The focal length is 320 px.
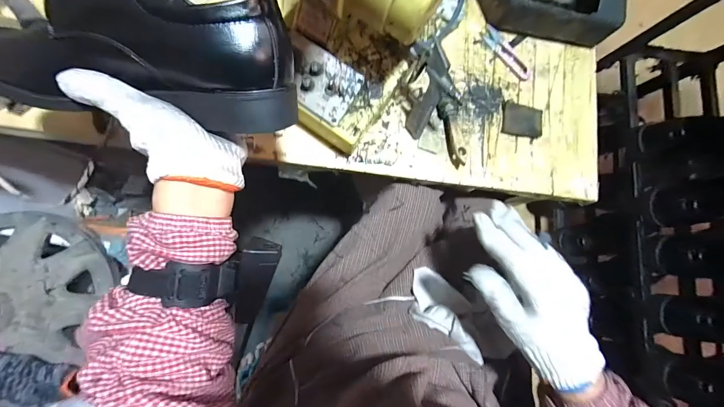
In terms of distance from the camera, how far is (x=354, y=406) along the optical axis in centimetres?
23.5

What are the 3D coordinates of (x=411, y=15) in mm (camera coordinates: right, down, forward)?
(45, -172, 293)

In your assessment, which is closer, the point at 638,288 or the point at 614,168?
the point at 638,288

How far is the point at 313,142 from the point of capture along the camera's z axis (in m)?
0.44

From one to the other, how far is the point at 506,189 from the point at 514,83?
0.550 feet

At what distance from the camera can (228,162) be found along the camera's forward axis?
0.851 ft

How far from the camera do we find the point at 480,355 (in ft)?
1.30

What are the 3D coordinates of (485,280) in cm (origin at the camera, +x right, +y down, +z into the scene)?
(12.0, 7.4, 31.1)

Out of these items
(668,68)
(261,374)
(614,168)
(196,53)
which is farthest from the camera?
(614,168)

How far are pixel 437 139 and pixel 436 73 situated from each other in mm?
104

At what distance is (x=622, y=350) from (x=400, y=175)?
0.75 m

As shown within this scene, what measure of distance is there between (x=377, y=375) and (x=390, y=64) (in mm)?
356

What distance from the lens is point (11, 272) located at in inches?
18.77

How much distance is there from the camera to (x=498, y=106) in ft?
1.58

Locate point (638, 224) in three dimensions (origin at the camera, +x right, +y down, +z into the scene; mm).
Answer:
(579, 44, 670)

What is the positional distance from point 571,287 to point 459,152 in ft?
0.69

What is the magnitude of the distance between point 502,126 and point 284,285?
2.255ft

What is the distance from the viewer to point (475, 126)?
474mm

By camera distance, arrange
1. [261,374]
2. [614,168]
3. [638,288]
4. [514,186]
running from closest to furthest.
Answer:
[261,374] < [514,186] < [638,288] < [614,168]

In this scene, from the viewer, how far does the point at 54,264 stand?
499 mm

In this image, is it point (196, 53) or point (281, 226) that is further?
point (281, 226)

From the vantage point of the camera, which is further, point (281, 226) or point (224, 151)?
point (281, 226)

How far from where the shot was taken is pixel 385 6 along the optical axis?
292mm
